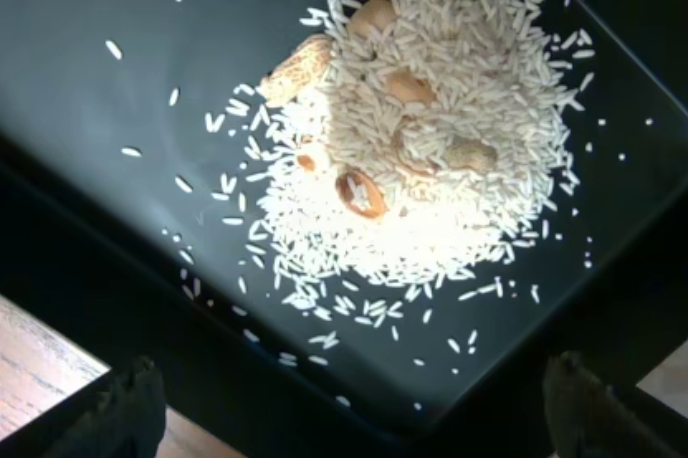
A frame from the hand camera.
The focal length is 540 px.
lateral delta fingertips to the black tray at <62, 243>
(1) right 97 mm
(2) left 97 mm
2
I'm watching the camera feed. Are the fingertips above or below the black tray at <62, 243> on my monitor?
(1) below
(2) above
1
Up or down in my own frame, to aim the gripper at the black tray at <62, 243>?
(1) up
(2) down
2
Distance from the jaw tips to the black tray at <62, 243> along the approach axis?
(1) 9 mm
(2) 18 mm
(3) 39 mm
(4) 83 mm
4
